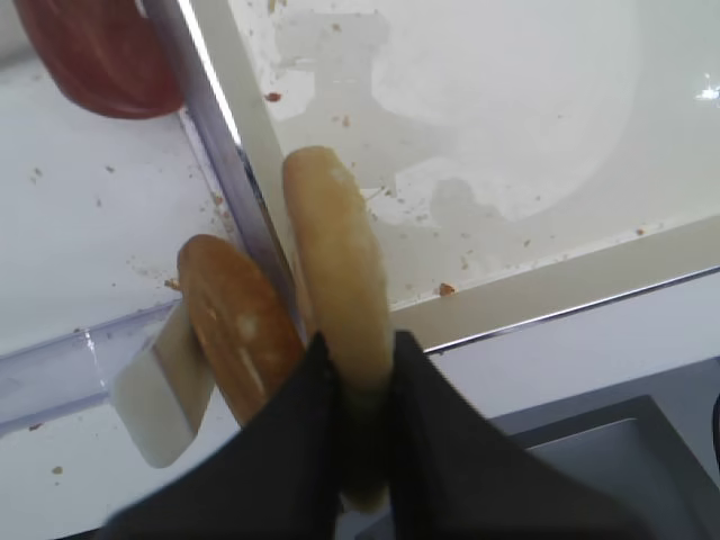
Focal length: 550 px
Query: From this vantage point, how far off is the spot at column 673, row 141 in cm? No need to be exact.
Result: 22
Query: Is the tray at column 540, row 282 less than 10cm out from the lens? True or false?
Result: false
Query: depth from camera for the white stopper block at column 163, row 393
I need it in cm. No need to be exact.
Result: 19
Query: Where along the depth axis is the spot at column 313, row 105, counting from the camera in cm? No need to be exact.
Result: 21
